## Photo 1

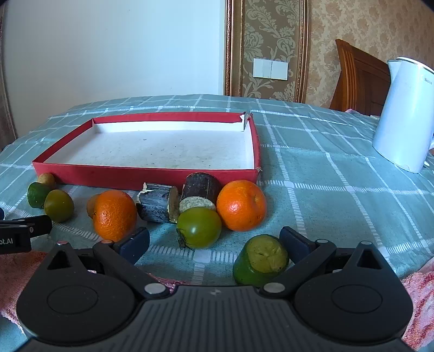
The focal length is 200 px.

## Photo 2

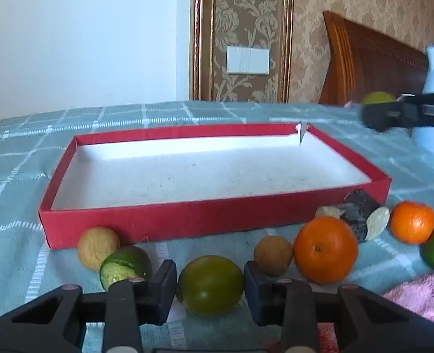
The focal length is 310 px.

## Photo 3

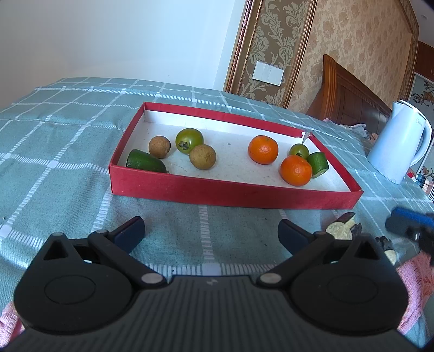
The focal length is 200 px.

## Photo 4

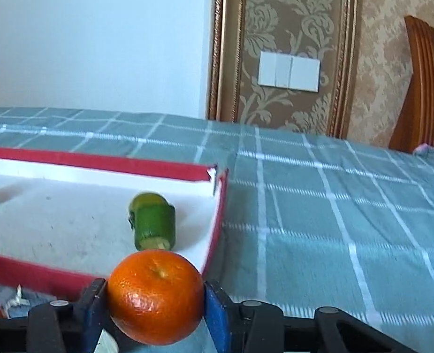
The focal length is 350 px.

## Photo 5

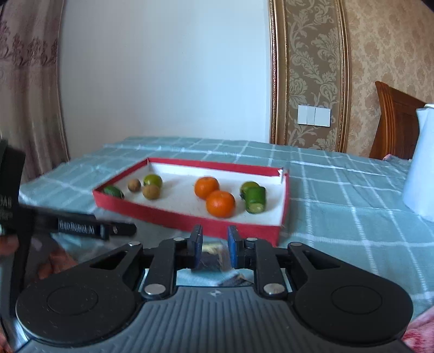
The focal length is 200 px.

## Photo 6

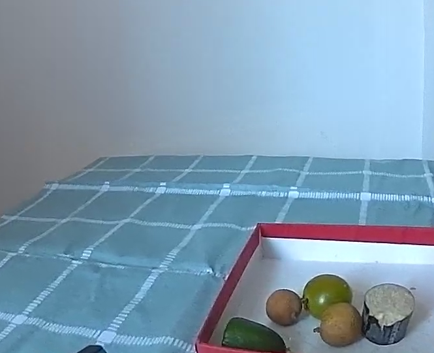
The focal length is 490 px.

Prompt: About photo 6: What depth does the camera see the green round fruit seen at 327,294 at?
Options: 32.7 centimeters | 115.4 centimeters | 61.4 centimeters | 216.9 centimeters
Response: 32.7 centimeters

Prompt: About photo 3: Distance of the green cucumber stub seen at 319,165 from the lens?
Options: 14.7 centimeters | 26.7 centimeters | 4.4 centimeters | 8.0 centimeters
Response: 26.7 centimeters

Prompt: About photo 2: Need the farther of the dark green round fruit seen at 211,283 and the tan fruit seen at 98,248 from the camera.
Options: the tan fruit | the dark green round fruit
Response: the tan fruit

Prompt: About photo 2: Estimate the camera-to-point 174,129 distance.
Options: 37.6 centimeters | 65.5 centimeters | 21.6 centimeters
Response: 37.6 centimeters

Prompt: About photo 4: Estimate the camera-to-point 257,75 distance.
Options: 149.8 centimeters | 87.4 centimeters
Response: 87.4 centimeters

